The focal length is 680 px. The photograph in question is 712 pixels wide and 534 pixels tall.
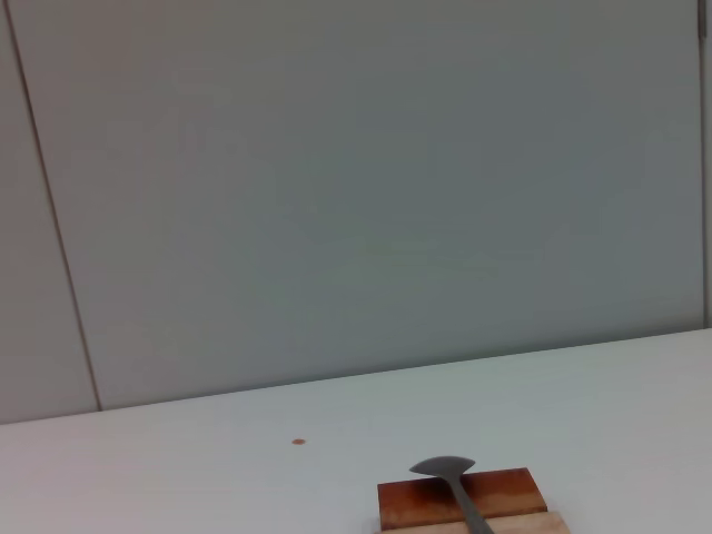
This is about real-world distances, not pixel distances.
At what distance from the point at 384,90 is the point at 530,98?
8.8 cm

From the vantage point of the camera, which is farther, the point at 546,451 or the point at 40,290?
the point at 40,290

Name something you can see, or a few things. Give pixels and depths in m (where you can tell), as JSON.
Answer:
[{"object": "tan block", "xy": [545, 523]}, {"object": "orange-red block", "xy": [506, 494], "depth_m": 0.253}]

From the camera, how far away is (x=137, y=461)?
14.54 inches

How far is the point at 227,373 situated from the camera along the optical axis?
44.7 centimetres

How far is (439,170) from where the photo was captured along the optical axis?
419mm

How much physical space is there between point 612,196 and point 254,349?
249mm

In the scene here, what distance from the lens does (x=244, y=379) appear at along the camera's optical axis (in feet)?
1.47

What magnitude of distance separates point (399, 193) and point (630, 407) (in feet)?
0.58

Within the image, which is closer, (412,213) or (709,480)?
(709,480)

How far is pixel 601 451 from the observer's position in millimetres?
312

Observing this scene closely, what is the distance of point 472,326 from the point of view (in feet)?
1.47

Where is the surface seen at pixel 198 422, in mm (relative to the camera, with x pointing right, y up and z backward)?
(-90, -92, -410)

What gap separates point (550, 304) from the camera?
17.55 inches

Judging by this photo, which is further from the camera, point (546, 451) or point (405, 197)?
point (405, 197)

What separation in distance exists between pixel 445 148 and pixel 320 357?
15.7 cm

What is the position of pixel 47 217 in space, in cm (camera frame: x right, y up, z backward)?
(-18.2, 3.2, -41.4)

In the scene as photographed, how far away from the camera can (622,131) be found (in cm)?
42.0
